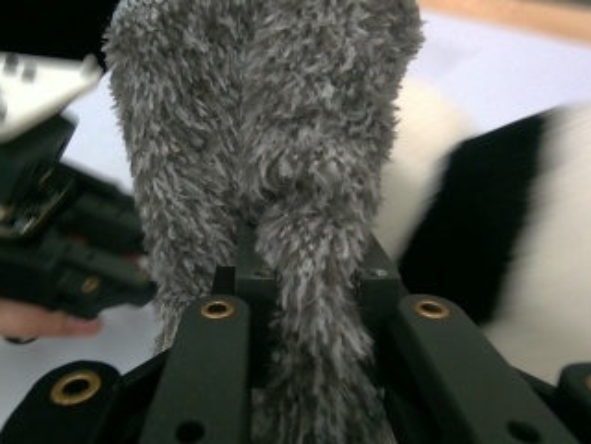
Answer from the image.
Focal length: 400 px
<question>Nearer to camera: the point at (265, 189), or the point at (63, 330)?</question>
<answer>The point at (265, 189)</answer>
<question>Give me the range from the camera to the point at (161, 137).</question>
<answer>9 centimeters</answer>
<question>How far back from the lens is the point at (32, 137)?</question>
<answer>14 centimeters</answer>
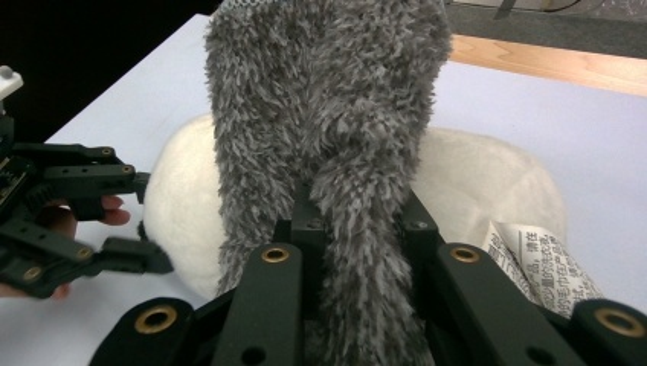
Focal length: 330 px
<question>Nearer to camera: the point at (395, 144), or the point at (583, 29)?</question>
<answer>The point at (395, 144)</answer>
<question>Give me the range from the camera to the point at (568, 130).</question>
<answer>26 centimeters</answer>
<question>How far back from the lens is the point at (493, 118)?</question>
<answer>28 centimeters</answer>
